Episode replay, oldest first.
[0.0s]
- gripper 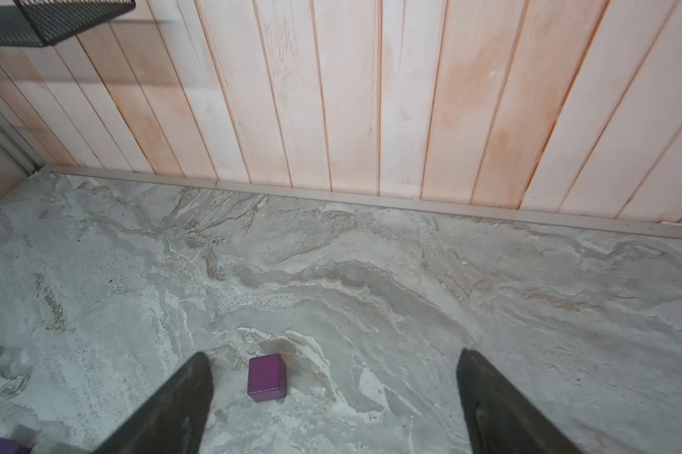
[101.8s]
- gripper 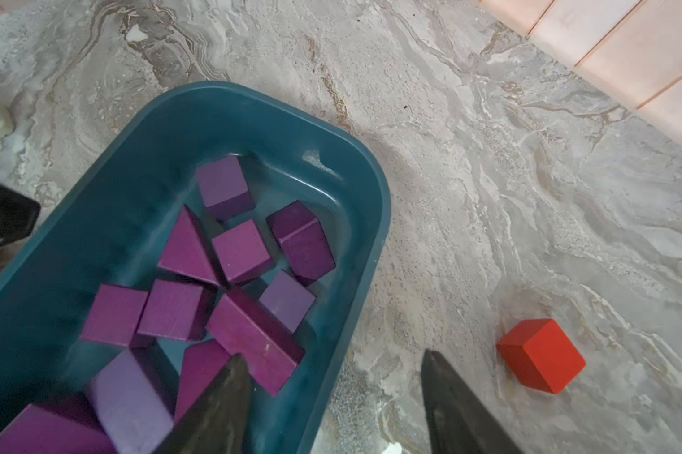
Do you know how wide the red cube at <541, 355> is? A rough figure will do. 4 cm.
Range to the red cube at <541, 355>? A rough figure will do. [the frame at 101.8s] 19 cm.
